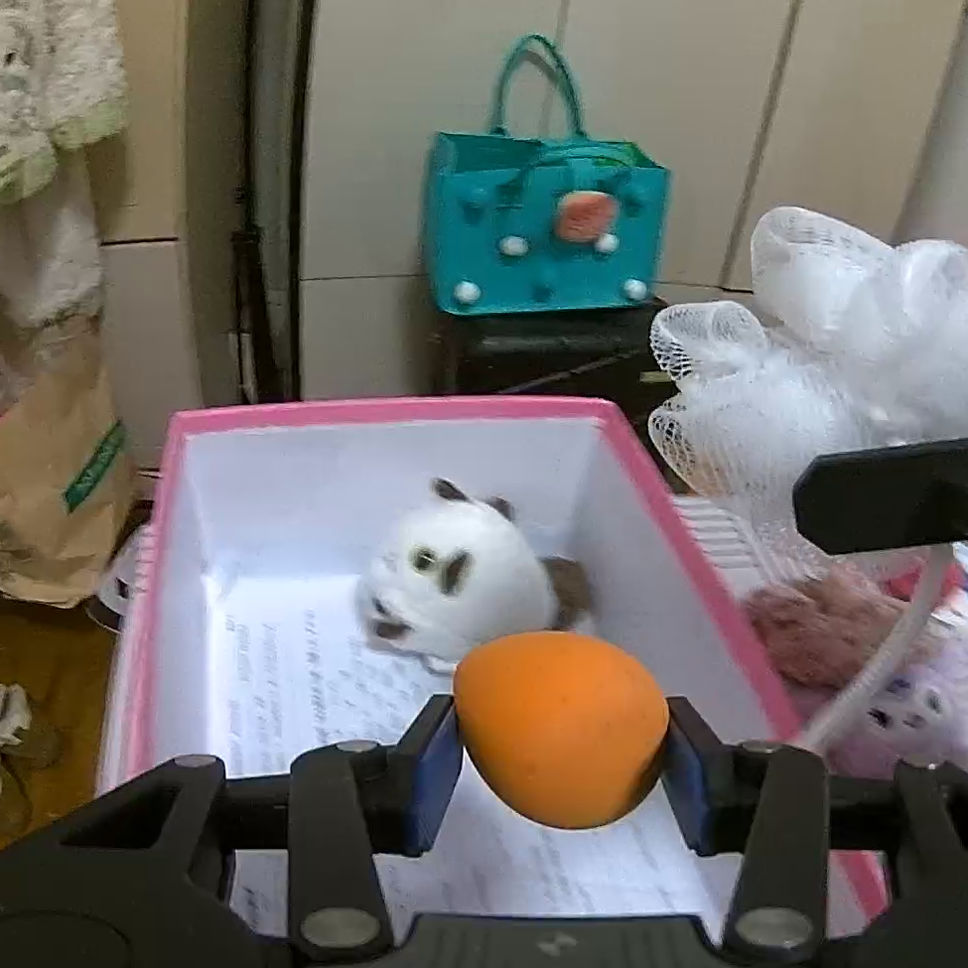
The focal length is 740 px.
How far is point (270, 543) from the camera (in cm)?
33.7
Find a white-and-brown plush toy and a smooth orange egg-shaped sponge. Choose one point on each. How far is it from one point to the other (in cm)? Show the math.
White-and-brown plush toy: at (461, 579), depth ≈ 30.7 cm
Smooth orange egg-shaped sponge: at (560, 728), depth ≈ 12.9 cm
Difference in the image plane ≈ 4.2 cm
Depth difference = 30.7 - 12.9 = 17.8 cm
Straight-line distance = √(difference in the image plane² + depth difference²) = √(4.2² + 17.8²) = 18.3 cm
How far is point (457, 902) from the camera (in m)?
0.26
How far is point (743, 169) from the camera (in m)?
1.00
